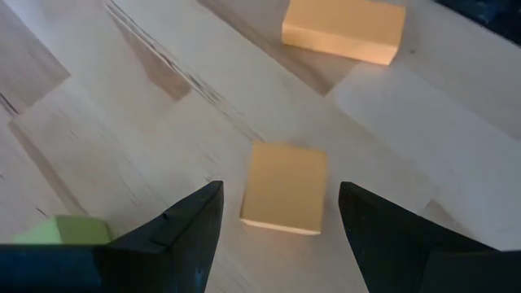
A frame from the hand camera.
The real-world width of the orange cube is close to 1 inch.
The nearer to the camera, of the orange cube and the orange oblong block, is the orange cube.
